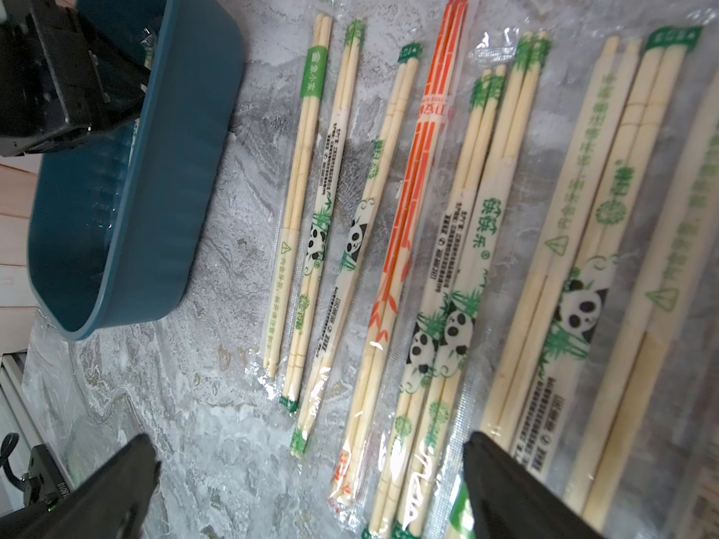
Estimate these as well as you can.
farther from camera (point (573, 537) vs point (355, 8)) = Point (355, 8)
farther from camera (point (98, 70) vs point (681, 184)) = Point (98, 70)
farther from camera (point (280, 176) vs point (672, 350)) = Point (280, 176)
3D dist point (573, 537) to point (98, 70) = 0.27 meters
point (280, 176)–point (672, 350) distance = 0.19 meters
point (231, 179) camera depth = 0.22 meters
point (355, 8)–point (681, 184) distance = 0.17 meters
